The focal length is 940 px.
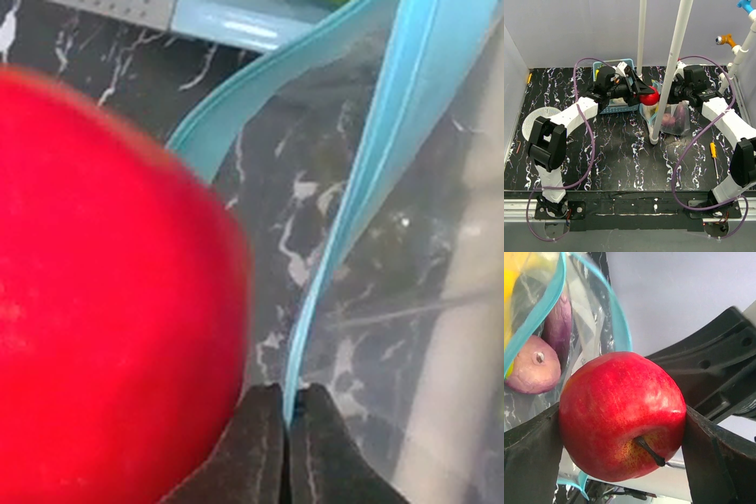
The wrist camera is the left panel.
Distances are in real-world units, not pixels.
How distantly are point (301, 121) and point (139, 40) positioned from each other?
0.087m

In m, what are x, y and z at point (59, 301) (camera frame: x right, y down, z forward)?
(-0.021, 0.006, 0.106)

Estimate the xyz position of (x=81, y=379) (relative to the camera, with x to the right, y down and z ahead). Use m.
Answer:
(-0.019, 0.014, 0.106)

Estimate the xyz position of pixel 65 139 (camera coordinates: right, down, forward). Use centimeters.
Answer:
(-2.2, -1.3, 11.2)

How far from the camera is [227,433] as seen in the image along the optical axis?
11.9 centimetres

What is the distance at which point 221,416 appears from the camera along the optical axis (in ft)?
0.401

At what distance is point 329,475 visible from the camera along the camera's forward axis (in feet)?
0.336

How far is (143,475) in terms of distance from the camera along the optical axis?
11.1cm

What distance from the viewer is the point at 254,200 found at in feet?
1.206

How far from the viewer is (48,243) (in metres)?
0.106

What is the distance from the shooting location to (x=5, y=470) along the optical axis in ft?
0.343

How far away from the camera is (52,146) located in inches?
4.36

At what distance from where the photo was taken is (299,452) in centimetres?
11.1
